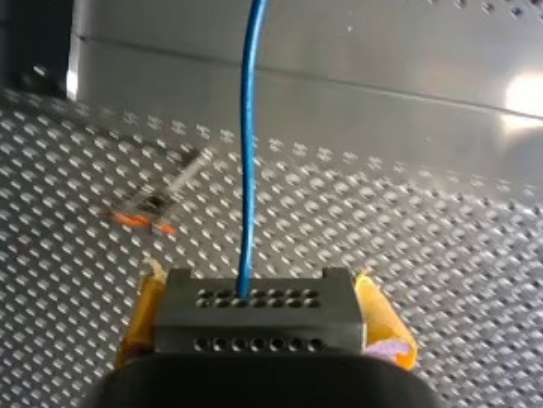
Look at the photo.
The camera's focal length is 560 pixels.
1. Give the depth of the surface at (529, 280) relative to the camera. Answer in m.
Approximately 0.462 m.
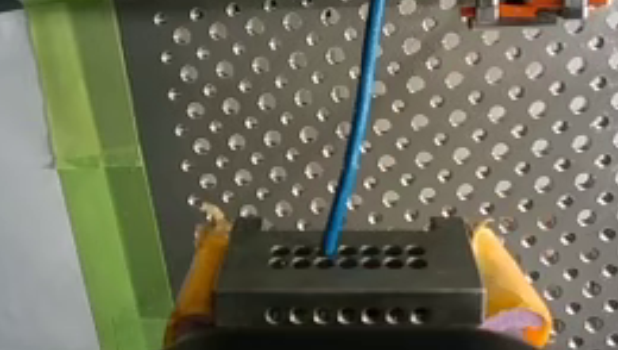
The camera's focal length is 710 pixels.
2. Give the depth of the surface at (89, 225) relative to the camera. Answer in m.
Approximately 0.417 m.
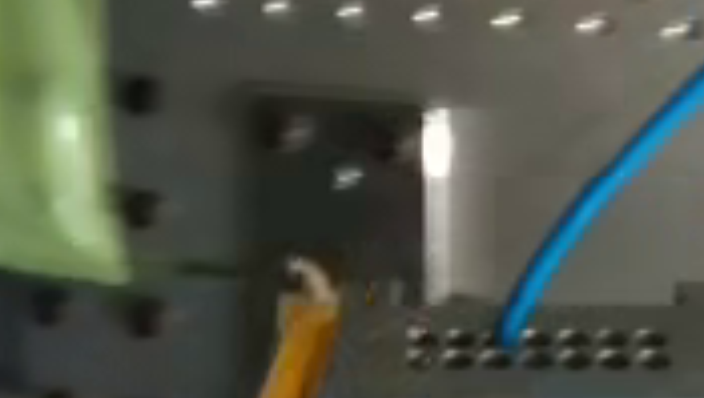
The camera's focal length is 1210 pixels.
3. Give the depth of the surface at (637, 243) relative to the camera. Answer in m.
Approximately 0.274 m.
